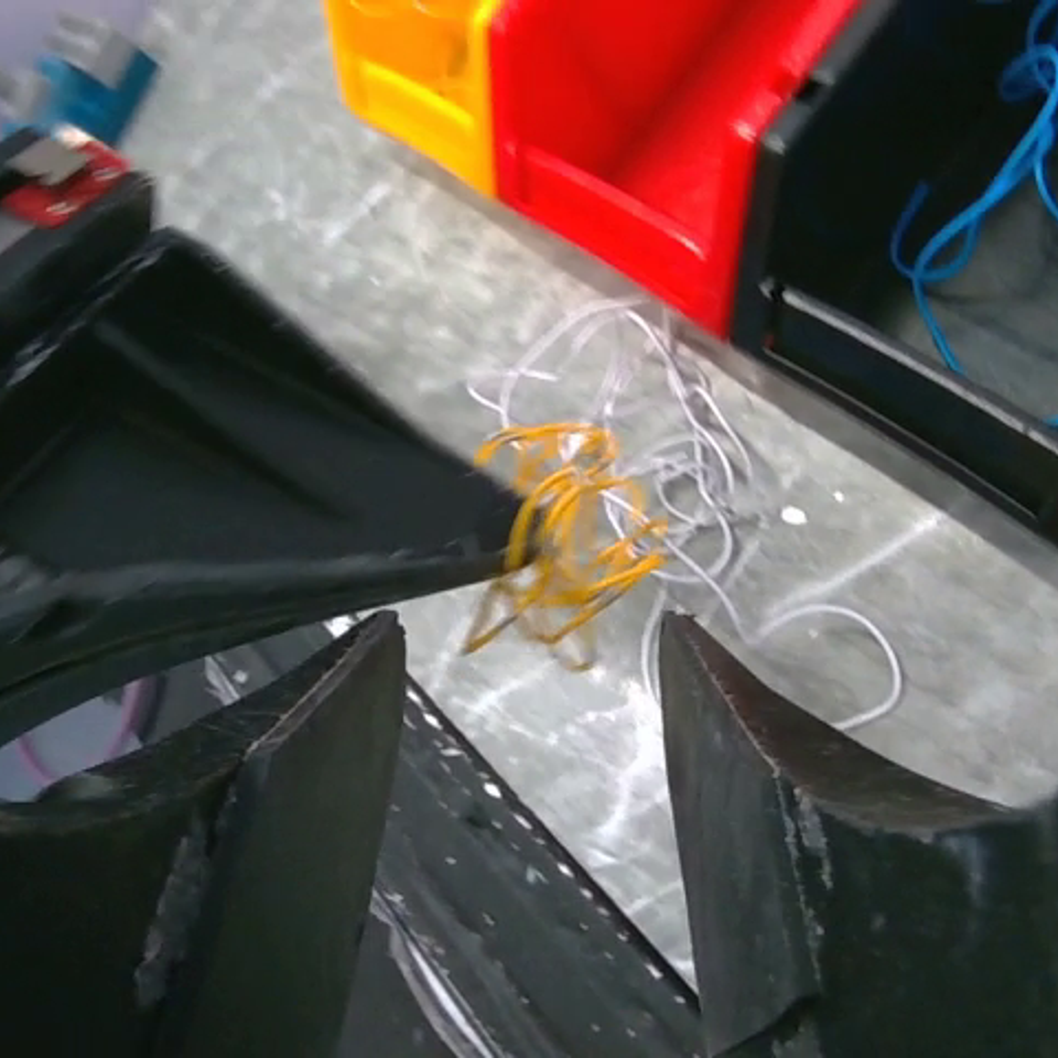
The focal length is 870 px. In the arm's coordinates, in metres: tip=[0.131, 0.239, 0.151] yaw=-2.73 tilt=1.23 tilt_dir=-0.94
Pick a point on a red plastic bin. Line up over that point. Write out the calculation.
Red plastic bin: pixel (635, 104)
Going straight down, the gripper lands at: (789, 702)
Error right in the picture ≈ -0.039 m
Error up in the picture ≈ 0.231 m
Picture right, in the arm's axes = (cos(yaw), sin(yaw)) = (cos(-2.73), sin(-2.73)) = (-0.916, -0.400)
Picture up, in the arm's axes = (-sin(yaw), cos(yaw)) = (0.400, -0.916)
Move = error right · picture right + error up · picture up = -0.039 · (-0.916, -0.400) + 0.231 · (0.400, -0.916) = (0.128, -0.196) m
Goal = tip + move = (0.131, 0.239) + (0.128, -0.196) = (0.259, 0.043) m
Length of the move = √(0.128² + (-0.196)²) = 0.234 m
Lined up already (within 0.02 m)? 0.234 ≥ 0.02, so no
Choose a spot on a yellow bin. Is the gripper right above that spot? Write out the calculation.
Yellow bin: pixel (408, 56)
Going straight down, the gripper lands at: (789, 702)
Error right in the picture ≈ -0.137 m
Error up in the picture ≈ 0.284 m
Picture right, in the arm's axes = (cos(yaw), sin(yaw)) = (cos(-2.73), sin(-2.73)) = (-0.916, -0.400)
Picture up, in the arm's axes = (-sin(yaw), cos(yaw)) = (0.400, -0.916)
Move = error right · picture right + error up · picture up = -0.137 · (-0.916, -0.400) + 0.284 · (0.400, -0.916) = (0.239, -0.205) m
Goal = tip + move = (0.131, 0.239) + (0.239, -0.205) = (0.370, 0.034) m
Length of the move = √(0.239² + (-0.205)²) = 0.315 m
Lined up (within 0.02 m)? 0.315 ≥ 0.02, so no
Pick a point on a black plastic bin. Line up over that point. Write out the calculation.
Black plastic bin: pixel (1052, 325)
Going straight down, the gripper lands at: (789, 702)
Error right in the picture ≈ 0.086 m
Error up in the picture ≈ 0.104 m
Picture right, in the arm's axes = (cos(yaw), sin(yaw)) = (cos(-2.73), sin(-2.73)) = (-0.916, -0.400)
Picture up, in the arm's axes = (-sin(yaw), cos(yaw)) = (0.400, -0.916)
Move = error right · picture right + error up · picture up = 0.086 · (-0.916, -0.400) + 0.104 · (0.400, -0.916) = (-0.037, -0.130) m
Goal = tip + move = (0.131, 0.239) + (-0.037, -0.130) = (0.094, 0.109) m
Length of the move = √((-0.037)² + (-0.130)²) = 0.135 m
Lined up already (within 0.02 m)? 0.135 ≥ 0.02, so no
